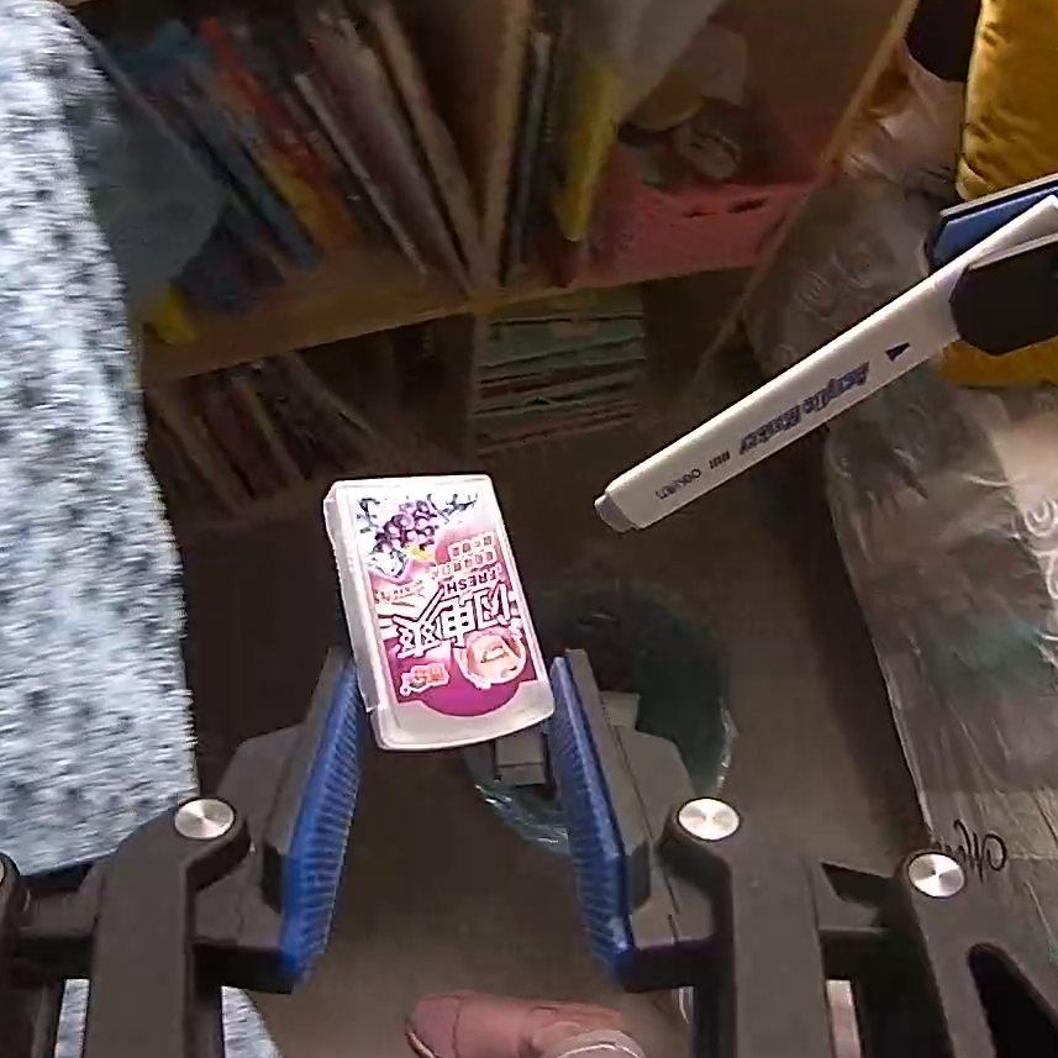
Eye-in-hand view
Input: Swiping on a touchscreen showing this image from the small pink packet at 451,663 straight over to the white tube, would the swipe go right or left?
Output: Right
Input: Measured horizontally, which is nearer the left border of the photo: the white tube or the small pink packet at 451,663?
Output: The small pink packet
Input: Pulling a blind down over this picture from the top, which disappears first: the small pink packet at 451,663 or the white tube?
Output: The white tube
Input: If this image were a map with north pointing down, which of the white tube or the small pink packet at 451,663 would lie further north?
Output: The small pink packet
